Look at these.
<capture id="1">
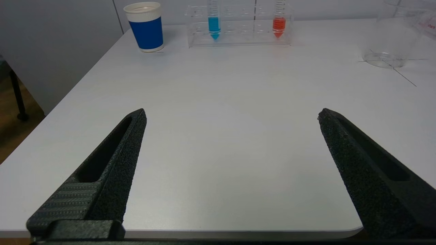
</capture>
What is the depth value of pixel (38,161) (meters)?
Roughly 0.275 metres
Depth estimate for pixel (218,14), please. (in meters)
Roughly 0.630 metres
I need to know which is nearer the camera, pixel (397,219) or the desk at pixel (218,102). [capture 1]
Pixel (397,219)
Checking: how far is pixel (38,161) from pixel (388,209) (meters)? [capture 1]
Roughly 0.348 metres
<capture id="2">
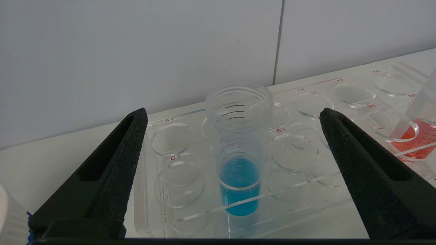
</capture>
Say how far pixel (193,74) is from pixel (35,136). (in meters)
Roughly 0.216 metres
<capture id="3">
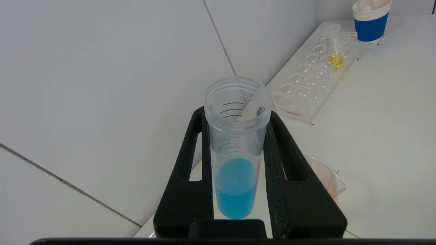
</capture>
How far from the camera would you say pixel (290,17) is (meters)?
Roughly 0.618 metres
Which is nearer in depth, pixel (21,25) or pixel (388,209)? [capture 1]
Pixel (388,209)
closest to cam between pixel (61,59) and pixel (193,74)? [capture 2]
Pixel (61,59)
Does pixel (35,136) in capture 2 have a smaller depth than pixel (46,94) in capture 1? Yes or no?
Yes
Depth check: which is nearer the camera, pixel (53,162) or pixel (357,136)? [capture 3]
Pixel (53,162)
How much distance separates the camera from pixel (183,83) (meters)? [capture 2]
Roughly 0.284 metres
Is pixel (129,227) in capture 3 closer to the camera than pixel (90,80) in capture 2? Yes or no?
No
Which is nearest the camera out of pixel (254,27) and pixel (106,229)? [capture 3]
Pixel (106,229)
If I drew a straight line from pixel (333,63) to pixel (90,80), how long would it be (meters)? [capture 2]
Roughly 0.339 metres
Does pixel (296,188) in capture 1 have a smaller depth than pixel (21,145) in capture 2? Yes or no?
Yes
